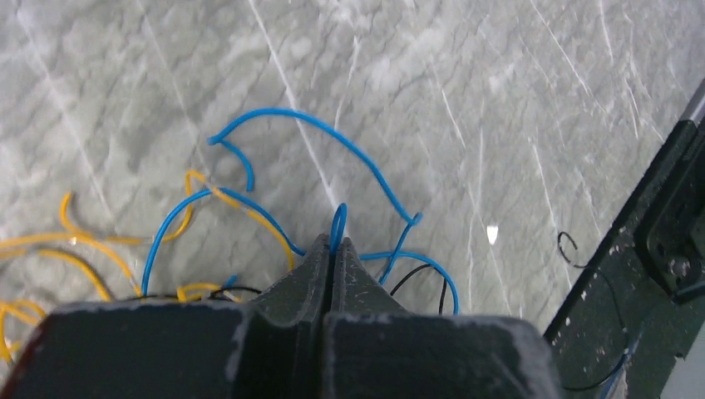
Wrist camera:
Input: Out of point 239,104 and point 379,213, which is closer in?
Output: point 239,104
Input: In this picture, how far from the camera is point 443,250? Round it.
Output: about 18 cm
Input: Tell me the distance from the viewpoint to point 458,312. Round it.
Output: about 18 cm
